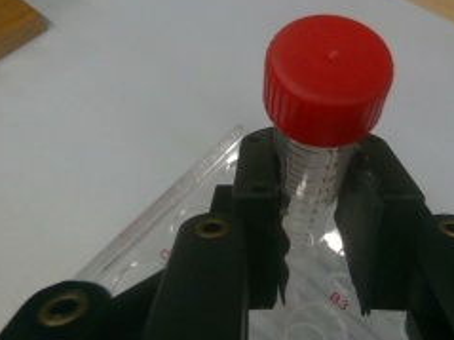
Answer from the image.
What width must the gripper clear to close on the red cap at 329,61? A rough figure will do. 18 millimetres
